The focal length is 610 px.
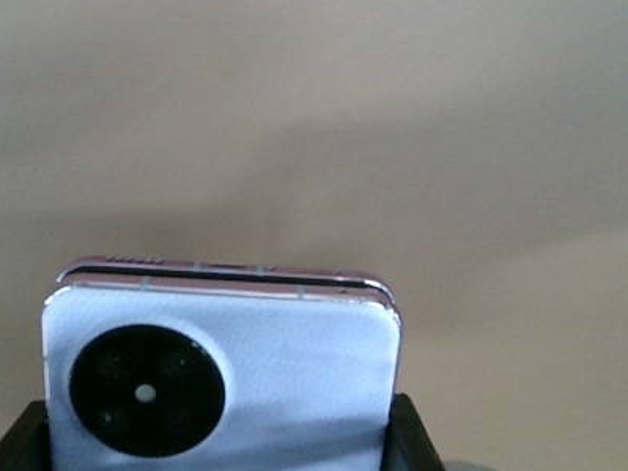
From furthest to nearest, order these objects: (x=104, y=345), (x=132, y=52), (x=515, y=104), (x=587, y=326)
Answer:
1. (x=587, y=326)
2. (x=515, y=104)
3. (x=132, y=52)
4. (x=104, y=345)

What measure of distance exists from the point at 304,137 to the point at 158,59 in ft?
0.183

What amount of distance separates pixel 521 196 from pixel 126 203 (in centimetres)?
14.3

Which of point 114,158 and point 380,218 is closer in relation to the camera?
point 114,158

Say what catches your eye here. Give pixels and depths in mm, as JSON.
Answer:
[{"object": "phone", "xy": [221, 427], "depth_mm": 130}]

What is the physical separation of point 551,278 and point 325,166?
10.2 centimetres

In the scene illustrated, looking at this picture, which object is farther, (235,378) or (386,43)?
(386,43)

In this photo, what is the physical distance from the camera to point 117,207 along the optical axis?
0.212m

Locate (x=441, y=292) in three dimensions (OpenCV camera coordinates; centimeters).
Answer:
(4.9, 2.2, 24.4)

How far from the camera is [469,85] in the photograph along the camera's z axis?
8.20 inches

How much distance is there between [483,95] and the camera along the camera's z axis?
210 mm

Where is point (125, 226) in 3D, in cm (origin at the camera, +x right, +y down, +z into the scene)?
(-6.8, -0.3, 21.5)

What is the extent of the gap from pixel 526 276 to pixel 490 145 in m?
0.058

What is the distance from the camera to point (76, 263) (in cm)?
13.1

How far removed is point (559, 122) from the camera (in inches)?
8.58

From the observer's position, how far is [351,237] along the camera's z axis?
228mm

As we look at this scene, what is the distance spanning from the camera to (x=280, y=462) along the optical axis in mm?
134

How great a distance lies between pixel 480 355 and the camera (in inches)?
10.20
